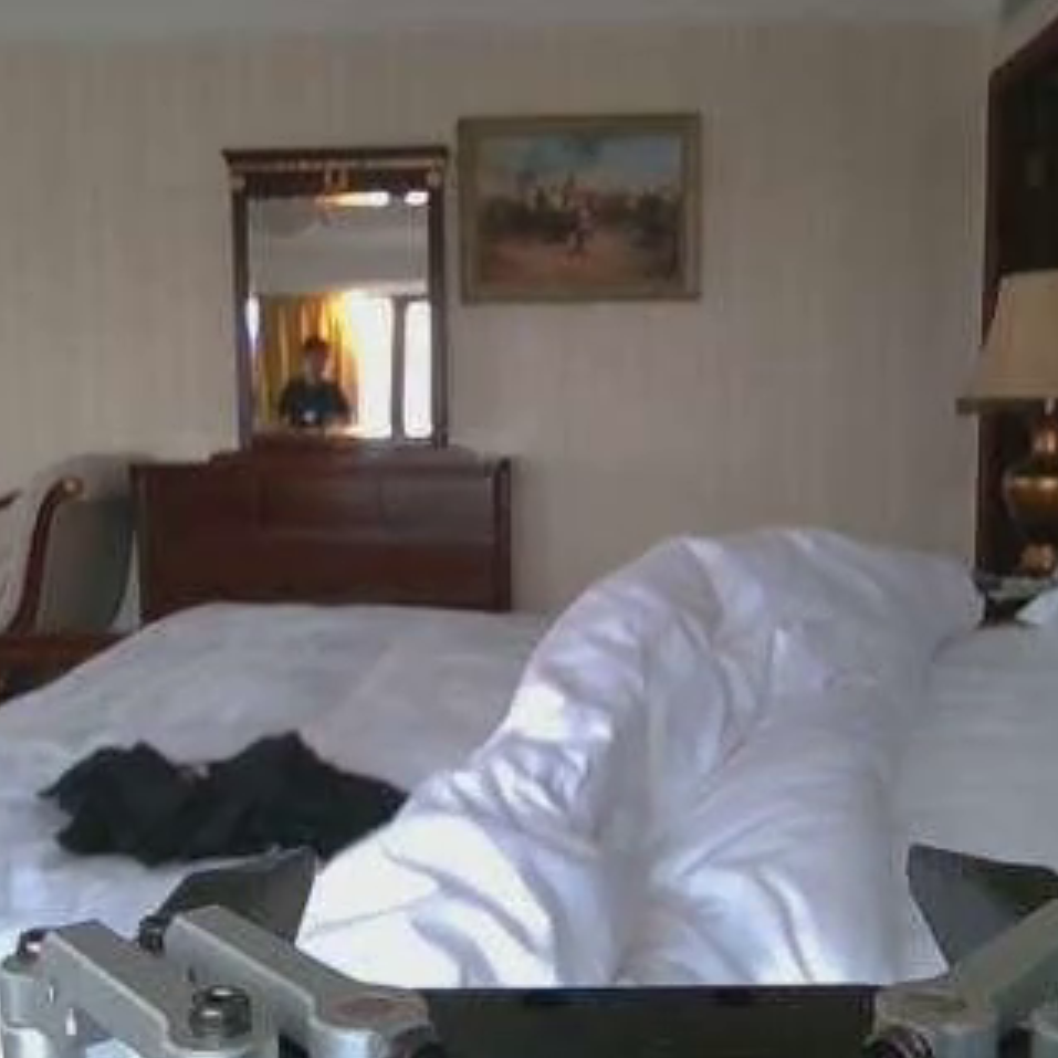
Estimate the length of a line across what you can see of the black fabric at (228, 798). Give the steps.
True span ≈ 30.3 cm
Opposite edges: (62, 808), (393, 789)
Apparent span = √((393 - 62)² + (808 - 789)²) = 332 px
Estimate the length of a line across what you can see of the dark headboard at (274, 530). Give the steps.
True span ≈ 111.6 cm
Opposite edges: (141, 534), (509, 523)
Apparent span = √((509 - 141)² + (534 - 523)²) = 368 px
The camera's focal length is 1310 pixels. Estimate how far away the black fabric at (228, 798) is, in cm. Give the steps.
Depth = focal length · true span / apparent span = 1310 · 30.3 / 332 = 119.6 cm
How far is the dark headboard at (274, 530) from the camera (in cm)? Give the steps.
Depth = focal length · true span / apparent span = 1310 · 111.6 / 368 = 397.3 cm
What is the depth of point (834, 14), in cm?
417.5
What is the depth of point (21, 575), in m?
3.702
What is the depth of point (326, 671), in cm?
187.0
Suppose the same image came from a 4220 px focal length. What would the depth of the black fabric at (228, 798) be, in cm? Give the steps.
Depth = focal length · true span / apparent span = 4220 · 30.3 / 332 = 385.1 cm
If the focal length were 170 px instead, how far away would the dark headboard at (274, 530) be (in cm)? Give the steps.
Depth = focal length · true span / apparent span = 170 · 111.6 / 368 = 51.6 cm
